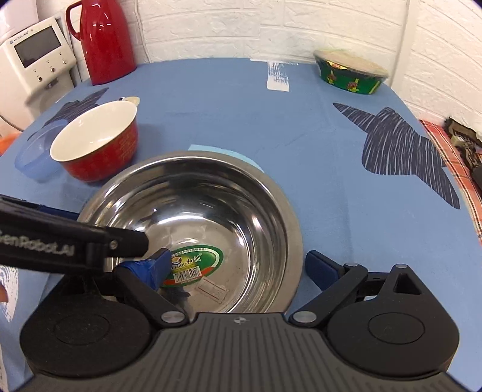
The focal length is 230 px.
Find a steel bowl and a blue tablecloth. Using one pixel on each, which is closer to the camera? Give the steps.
Steel bowl: at (210, 193), depth ≈ 15.8 cm
Blue tablecloth: at (228, 99), depth ≈ 32.0 cm
Compare the depths: 15.8 < 32.0
Answer: steel bowl
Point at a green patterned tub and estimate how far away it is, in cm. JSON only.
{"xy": [351, 72], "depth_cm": 32.3}
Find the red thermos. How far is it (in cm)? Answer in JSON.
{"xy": [107, 42], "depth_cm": 38.5}
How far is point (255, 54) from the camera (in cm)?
47.7
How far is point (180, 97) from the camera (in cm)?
33.6
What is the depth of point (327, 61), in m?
0.339
